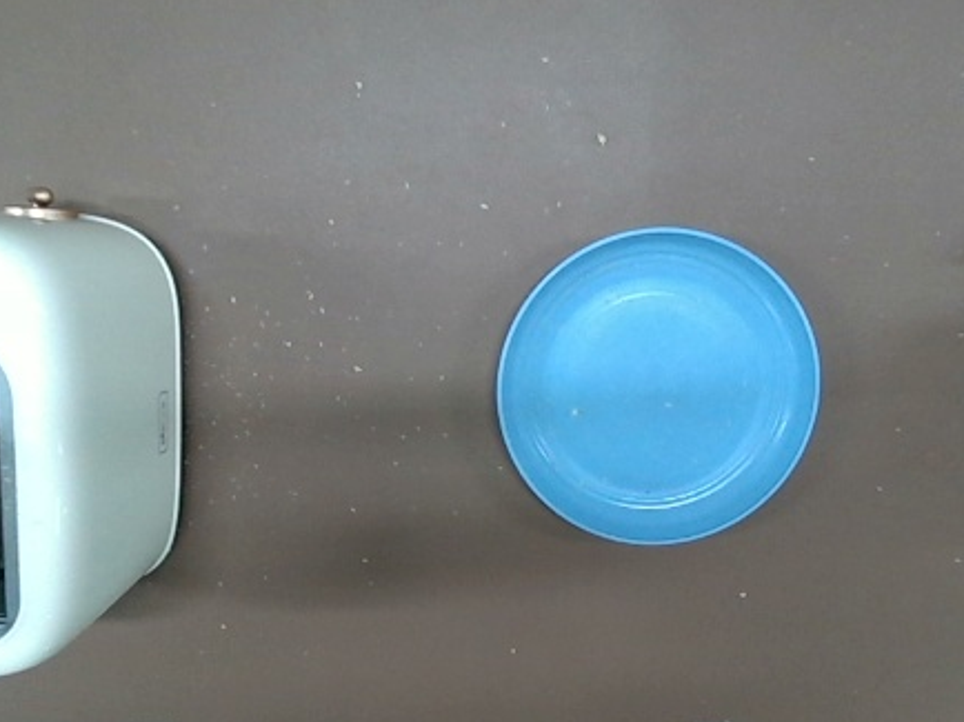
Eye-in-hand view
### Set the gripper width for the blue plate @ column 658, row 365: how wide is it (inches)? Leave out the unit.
7.8

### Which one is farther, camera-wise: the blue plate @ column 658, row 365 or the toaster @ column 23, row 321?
blue plate

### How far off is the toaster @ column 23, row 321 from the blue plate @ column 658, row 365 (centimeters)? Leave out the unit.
35.3

